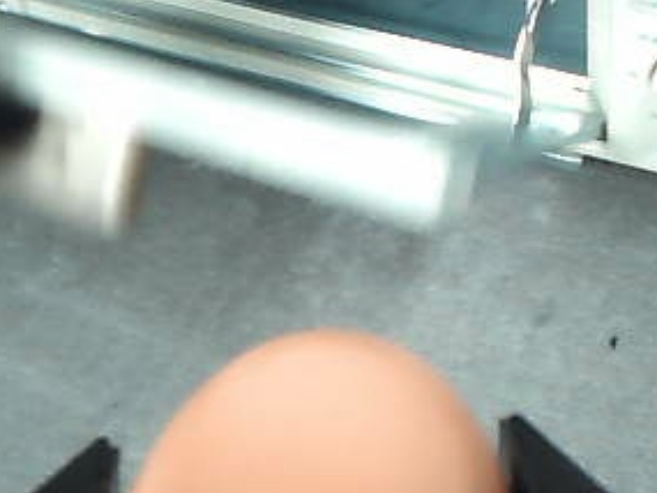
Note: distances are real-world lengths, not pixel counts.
**Question:** How far from the spot at pixel (307, 344) is the spot at pixel (630, 192)? Reply in plain English.
**Answer:** About 0.289 m.

**Question:** Between the spot at pixel (381, 286) and the spot at pixel (404, 90), how far is it? Reply in plain English.
**Answer:** I'd say 0.072 m.

**Question:** Camera-wise, the spot at pixel (307, 344) or the spot at pixel (404, 90), which is closer? Reply in plain English.
**Answer:** Closer: the spot at pixel (307, 344)

**Question:** Where along the depth axis is the spot at pixel (72, 97), counting from the camera? Reply in plain English.
**Answer:** Roughly 0.252 m.

**Question:** How far into the scene is the spot at pixel (381, 286), counting from the camera? Reply in plain English.
**Answer:** Roughly 0.378 m from the viewpoint.

